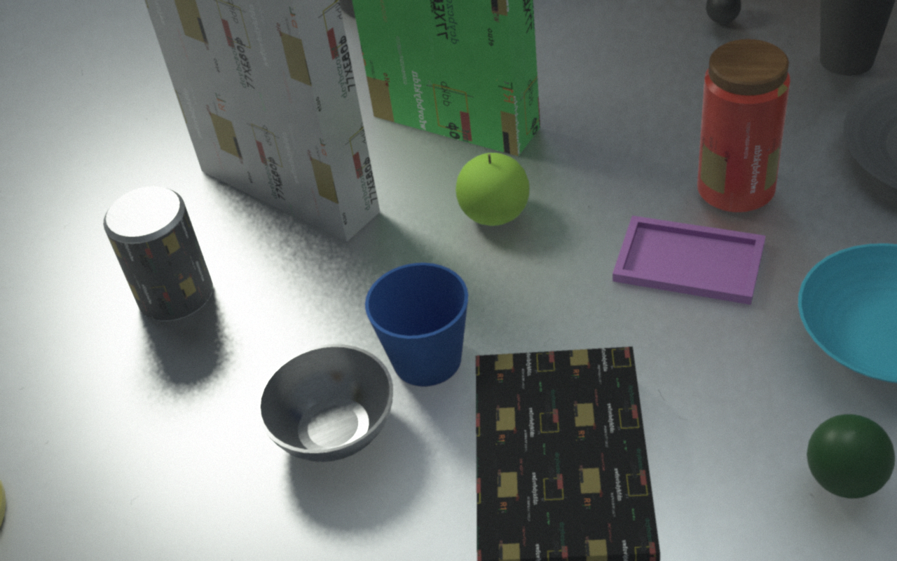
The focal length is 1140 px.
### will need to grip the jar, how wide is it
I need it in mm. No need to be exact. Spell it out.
seventy-three millimetres

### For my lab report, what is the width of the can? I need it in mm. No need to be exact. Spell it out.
seventy-two millimetres

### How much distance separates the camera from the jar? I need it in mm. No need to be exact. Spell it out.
one thousand nineteen millimetres

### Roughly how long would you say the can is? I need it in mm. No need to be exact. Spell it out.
one hundred twenty-six millimetres

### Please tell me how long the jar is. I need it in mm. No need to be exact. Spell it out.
one hundred sixty-three millimetres

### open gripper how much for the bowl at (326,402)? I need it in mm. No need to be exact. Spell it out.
one hundred eleven millimetres

